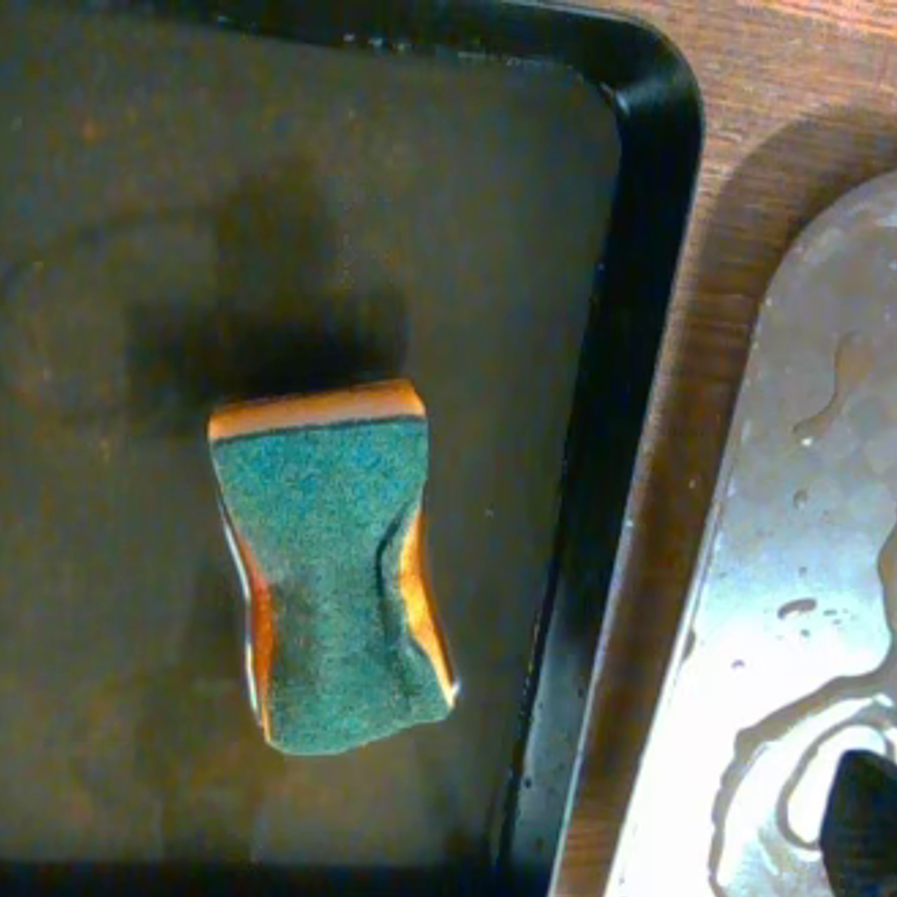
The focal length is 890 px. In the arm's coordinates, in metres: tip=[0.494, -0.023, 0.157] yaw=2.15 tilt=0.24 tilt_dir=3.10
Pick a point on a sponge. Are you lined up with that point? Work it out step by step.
Sponge: at (317, 453)
Where the gripper would land: (319, 490)
Offset right in the image ≈ 0.000 m
Offset up in the image ≈ 0.009 m
Image right, in the arm's axes = (cos(yaw), sin(yaw)) = (cos(2.15), sin(2.15)) = (-0.547, 0.837)
Image up, in the arm's axes = (-sin(yaw), cos(yaw)) = (-0.837, -0.547)
Move = offset right × image right + offset up × image up = 0.000 × (-0.547, 0.837) + 0.009 × (-0.837, -0.547) = (-0.008, -0.005) m
New position = tip + move = (0.494, -0.023) + (-0.008, -0.005) = (0.486, -0.028) m
Distance to move = √((-0.008)² + (-0.005)²) = 0.009 m
Lined up (within 0.02 m)? 0.009 < 0.02, so yes
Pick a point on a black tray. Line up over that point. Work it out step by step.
Black tray: at (214, 203)
Where the gripper would land: (319, 490)
Offset right in the image ≈ -0.024 m
Offset up in the image ≈ 0.069 m
Image right, in the arm's axes = (cos(yaw), sin(yaw)) = (cos(2.15), sin(2.15)) = (-0.547, 0.837)
Image up, in the arm's axes = (-sin(yaw), cos(yaw)) = (-0.837, -0.547)
Move = offset right × image right + offset up × image up = -0.024 × (-0.547, 0.837) + 0.069 × (-0.837, -0.547) = (-0.045, -0.058) m
New position = tip + move = (0.494, -0.023) + (-0.045, -0.058) = (0.449, -0.081) m
Distance to move = √((-0.045)² + (-0.058)²) = 0.073 m
Lined up already (within 0.02 m)? 0.073 ≥ 0.02, so no
